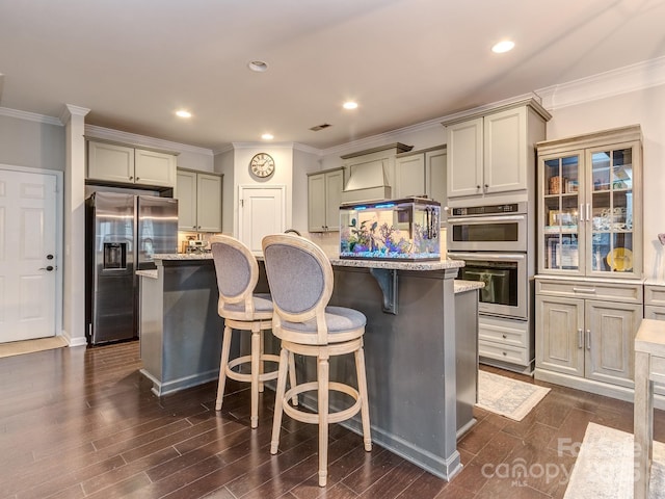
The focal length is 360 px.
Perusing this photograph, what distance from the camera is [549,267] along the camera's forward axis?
3.20 meters

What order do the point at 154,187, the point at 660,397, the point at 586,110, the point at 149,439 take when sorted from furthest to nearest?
the point at 154,187 → the point at 586,110 → the point at 660,397 → the point at 149,439

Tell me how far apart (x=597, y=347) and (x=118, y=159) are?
17.6ft

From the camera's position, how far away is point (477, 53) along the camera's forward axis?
2.81 meters

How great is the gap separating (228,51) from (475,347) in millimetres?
2791

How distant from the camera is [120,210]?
4.27 meters

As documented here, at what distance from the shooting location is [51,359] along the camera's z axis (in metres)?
3.59

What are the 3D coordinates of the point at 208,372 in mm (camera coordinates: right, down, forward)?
(-1046, 1037, 3039)

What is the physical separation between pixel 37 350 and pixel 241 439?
124 inches

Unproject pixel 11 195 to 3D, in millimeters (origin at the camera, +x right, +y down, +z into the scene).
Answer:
(-3690, -616, 4152)

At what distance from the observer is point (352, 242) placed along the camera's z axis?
2.10 meters

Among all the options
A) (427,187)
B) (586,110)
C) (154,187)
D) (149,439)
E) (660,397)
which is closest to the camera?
(149,439)

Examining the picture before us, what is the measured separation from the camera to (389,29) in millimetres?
2508

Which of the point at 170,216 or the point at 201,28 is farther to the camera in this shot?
the point at 170,216

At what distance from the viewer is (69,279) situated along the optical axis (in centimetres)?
421

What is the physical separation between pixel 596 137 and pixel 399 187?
2020 mm

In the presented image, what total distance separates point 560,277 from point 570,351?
61cm

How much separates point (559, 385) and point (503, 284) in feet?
3.02

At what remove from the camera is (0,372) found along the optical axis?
3.21 metres

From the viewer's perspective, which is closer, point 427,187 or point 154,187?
point 427,187

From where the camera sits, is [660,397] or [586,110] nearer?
[660,397]

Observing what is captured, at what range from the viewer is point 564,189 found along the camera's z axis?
3.17 metres

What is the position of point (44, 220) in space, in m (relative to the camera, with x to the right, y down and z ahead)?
(-3.49, -0.35, 4.37)
